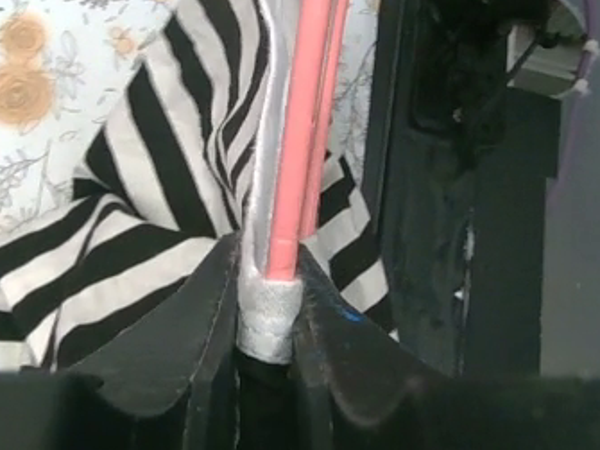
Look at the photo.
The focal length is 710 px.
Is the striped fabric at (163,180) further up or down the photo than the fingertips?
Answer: up
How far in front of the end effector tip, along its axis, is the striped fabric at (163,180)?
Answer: 177 millimetres
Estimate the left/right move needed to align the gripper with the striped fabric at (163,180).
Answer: 62 millimetres to the left
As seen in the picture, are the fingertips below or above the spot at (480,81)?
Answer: below
